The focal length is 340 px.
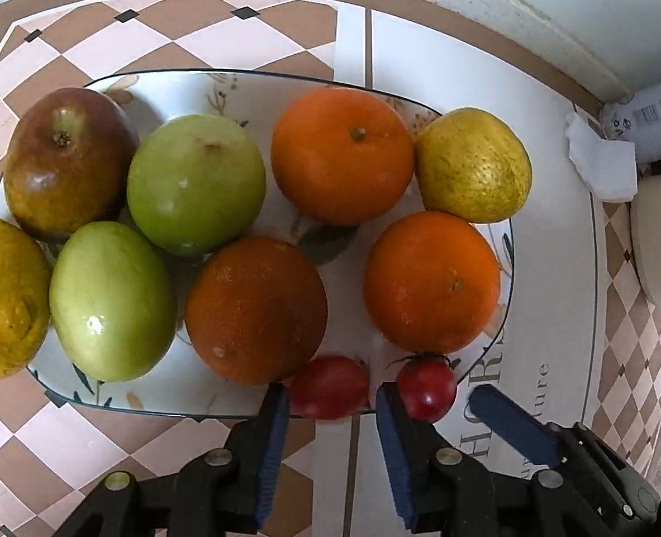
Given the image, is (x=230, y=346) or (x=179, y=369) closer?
(x=230, y=346)

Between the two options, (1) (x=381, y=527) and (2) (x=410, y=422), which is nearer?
(2) (x=410, y=422)

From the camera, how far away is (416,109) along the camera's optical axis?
6.59 inches

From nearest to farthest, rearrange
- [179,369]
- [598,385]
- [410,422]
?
1. [410,422]
2. [179,369]
3. [598,385]

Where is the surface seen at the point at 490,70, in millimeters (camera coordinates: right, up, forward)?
(129, 165, 224)

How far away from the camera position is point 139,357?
0.103 m

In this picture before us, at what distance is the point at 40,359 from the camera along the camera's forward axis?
111mm

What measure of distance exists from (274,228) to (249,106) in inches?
2.50

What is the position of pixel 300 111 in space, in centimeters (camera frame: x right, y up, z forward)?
(-1.2, 6.3, 12.7)

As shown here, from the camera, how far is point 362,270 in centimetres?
17.2

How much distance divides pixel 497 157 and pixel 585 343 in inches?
8.58

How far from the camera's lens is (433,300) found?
129 mm

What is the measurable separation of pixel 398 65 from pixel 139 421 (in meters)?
0.265

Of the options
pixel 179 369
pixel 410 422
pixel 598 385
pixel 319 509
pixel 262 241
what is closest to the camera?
pixel 410 422

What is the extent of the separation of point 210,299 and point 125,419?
0.101 meters

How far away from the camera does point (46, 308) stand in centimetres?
9.2

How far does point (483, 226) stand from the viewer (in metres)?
0.180

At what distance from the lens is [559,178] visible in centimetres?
23.4

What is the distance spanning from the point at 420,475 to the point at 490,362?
154 millimetres

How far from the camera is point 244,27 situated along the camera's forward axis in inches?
6.86

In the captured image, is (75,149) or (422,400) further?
(422,400)

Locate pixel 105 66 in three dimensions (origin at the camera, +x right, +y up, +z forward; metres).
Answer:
(-0.136, 0.129, 0.150)

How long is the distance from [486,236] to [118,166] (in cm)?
18.4
